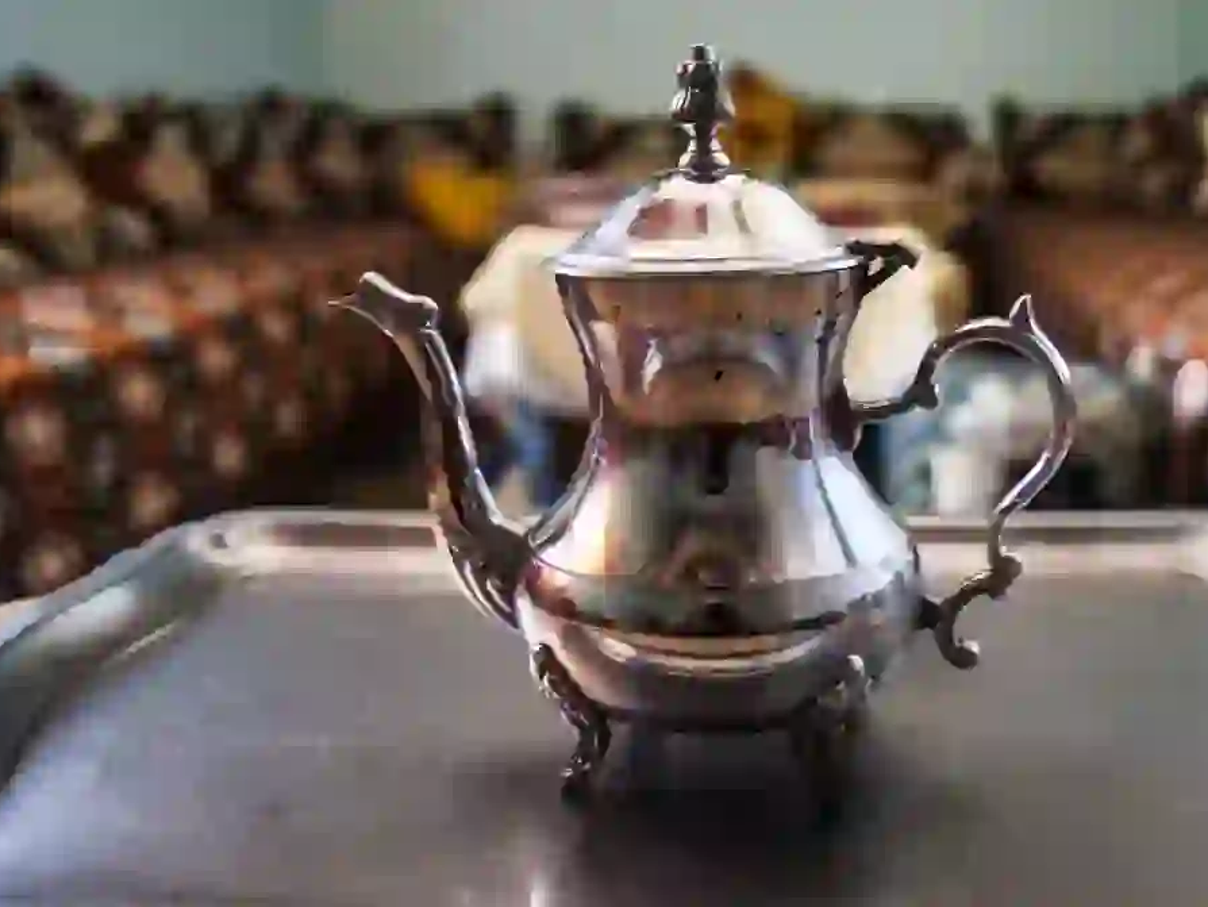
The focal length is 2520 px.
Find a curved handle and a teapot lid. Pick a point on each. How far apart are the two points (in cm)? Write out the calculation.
Curved handle: at (1023, 492), depth ~ 79.9 cm
Teapot lid: at (706, 207), depth ~ 76.8 cm
Offset in the image plane ~ 13.3 cm
Depth offset = 79.9 - 76.8 = 3.1 cm
Distance = sqrt(offset in the image plane**2 + depth offset**2) = sqrt(13.3**2 + 3.1**2) = 13.7 cm
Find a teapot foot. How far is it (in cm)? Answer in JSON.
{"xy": [831, 734], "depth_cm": 77.6}
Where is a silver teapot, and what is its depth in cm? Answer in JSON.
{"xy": [708, 469], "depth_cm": 76.3}
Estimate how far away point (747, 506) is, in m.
0.761
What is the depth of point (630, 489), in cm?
77.0
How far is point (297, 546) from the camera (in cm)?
105.9
